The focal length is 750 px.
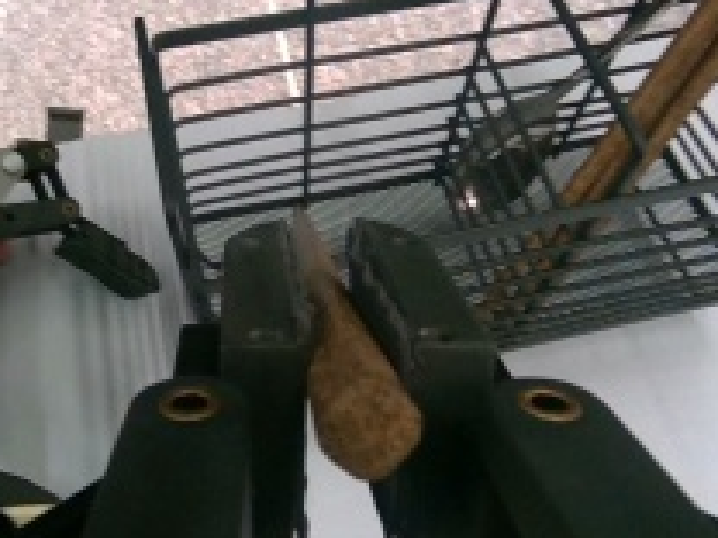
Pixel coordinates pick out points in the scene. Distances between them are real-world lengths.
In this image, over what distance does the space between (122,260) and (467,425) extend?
0.762 ft

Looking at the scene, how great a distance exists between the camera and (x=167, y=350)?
0.297m

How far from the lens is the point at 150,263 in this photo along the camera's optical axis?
0.959ft

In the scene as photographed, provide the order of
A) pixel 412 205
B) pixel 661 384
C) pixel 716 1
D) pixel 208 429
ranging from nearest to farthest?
pixel 208 429
pixel 716 1
pixel 661 384
pixel 412 205

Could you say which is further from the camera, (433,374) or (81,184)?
(81,184)

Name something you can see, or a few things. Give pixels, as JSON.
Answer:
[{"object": "black wire basket", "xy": [488, 50]}]

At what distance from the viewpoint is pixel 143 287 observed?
0.959ft

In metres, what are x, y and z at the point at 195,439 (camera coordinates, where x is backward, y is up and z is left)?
(-0.063, -0.015, 0.014)

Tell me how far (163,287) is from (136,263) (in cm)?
2.5

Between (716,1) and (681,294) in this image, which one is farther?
(681,294)

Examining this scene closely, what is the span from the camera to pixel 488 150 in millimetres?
282

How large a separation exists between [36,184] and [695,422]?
10.49 inches

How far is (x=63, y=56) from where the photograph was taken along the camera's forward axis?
3.846 feet

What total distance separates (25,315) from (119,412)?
0.060m

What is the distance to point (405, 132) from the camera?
33.7 cm

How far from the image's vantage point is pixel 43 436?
27.6 centimetres

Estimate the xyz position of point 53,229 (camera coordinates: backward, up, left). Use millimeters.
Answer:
(-275, 15, 117)

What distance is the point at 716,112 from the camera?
1.255ft
